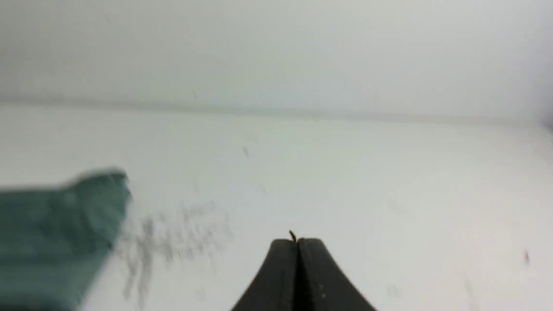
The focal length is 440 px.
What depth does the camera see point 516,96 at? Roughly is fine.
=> 73 cm
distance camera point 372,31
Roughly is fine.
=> 66 cm
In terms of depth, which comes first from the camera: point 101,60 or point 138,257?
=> point 138,257
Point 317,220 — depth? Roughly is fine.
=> 47 cm
